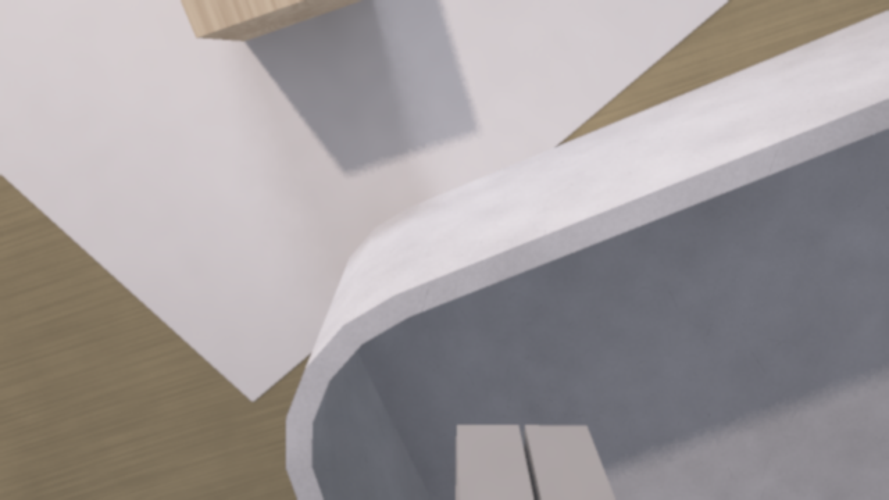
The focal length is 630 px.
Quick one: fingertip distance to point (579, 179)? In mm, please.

107 millimeters

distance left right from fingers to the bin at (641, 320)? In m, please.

right: 0.066 meters

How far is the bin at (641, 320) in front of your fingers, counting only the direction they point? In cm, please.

15.3 centimeters

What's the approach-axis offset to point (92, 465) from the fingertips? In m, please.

0.152 meters

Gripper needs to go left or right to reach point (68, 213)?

left

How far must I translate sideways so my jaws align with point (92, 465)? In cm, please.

left: 15.4 centimeters

